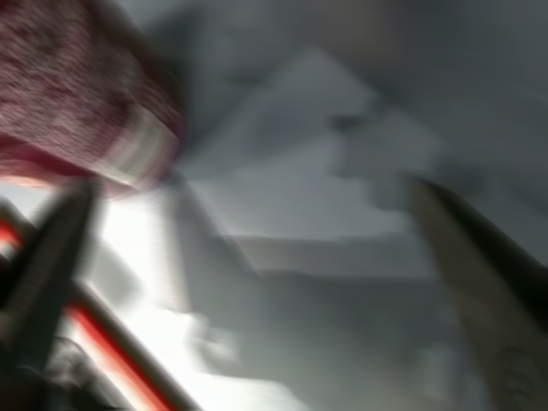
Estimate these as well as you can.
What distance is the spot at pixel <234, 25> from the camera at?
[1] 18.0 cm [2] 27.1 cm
[1]
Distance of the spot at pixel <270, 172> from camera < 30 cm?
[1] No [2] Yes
[2]
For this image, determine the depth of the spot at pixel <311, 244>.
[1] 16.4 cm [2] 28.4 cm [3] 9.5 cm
[1]
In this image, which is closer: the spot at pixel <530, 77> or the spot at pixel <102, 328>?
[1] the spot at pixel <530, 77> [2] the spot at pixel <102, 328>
[2]
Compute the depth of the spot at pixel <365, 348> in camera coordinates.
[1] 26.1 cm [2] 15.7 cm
[2]
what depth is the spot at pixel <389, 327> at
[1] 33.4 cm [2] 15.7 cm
[2]
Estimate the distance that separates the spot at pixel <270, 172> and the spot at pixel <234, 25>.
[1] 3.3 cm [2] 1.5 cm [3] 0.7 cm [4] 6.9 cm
[4]
